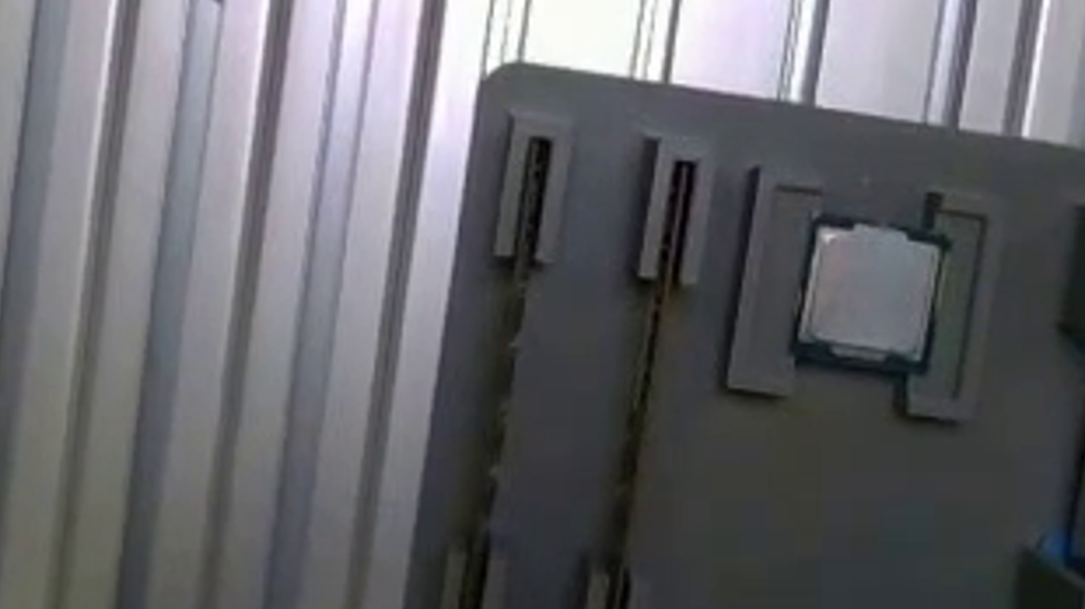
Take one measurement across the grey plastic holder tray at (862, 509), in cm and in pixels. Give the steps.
Physical size ~ 16.9 cm
Opposite edges: (437, 429), (1067, 522)
Size in pixels = sqrt((1067 - 437)**2 + (522 - 429)**2) = 637 px
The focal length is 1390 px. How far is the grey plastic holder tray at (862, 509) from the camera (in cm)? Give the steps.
Distance from the camera = focal length * physical size / size in pixels = 1390 * 16.9 / 637 = 36.9 cm
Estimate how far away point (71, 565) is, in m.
0.368
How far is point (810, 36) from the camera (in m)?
0.364
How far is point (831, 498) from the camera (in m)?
0.364
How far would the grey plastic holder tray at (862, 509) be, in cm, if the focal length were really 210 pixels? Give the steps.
Distance from the camera = focal length * physical size / size in pixels = 210 * 16.9 / 637 = 5.6 cm
